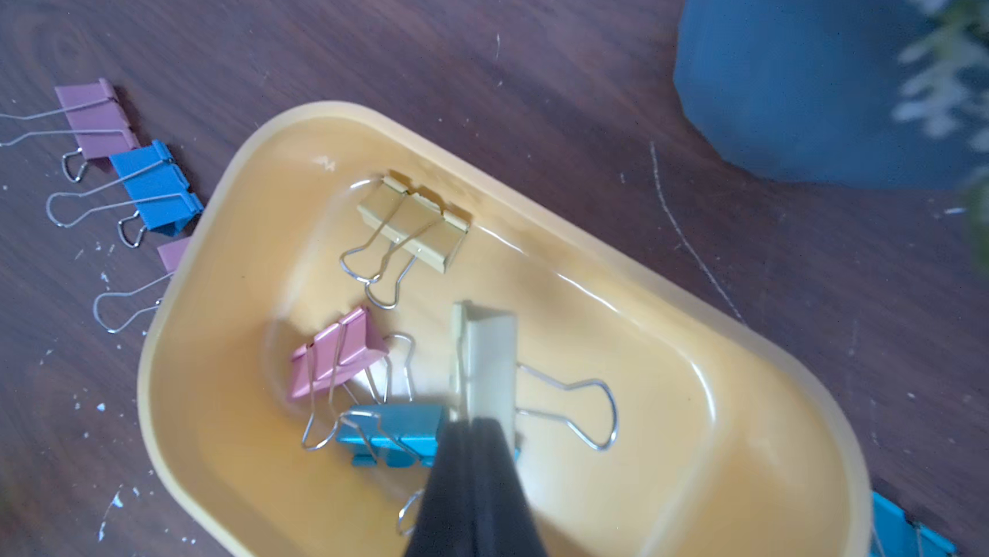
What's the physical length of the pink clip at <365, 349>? I'd say 51 mm.
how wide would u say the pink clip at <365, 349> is My estimate is 28 mm.
